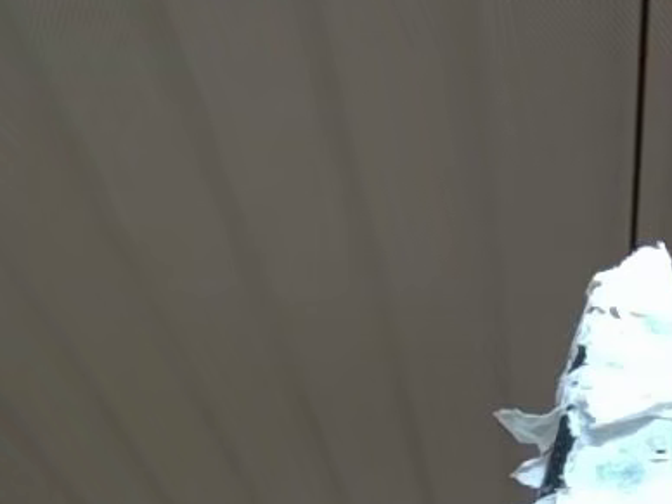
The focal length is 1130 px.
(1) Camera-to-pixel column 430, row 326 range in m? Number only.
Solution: 0.470
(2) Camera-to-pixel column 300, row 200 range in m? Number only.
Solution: 0.416
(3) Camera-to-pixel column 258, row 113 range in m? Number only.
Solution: 0.387
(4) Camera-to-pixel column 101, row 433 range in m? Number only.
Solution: 0.567
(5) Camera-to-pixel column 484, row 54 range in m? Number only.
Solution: 0.353
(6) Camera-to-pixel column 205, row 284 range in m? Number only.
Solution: 0.464
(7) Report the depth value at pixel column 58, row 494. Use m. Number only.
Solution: 0.623
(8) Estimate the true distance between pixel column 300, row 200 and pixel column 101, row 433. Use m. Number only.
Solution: 0.208
